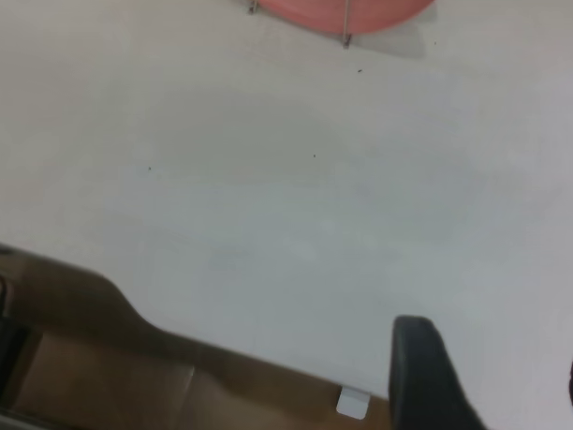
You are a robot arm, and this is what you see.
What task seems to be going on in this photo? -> Unclear; perhaps approaching a red object
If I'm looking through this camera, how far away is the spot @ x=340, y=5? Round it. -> 0.47 meters.
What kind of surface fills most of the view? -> A pale, whitish tabletop with small specks
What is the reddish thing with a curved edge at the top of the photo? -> It looks like part of a round red dish or bowl, with thin metal wires against it.
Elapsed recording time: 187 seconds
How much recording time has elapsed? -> 187 seconds
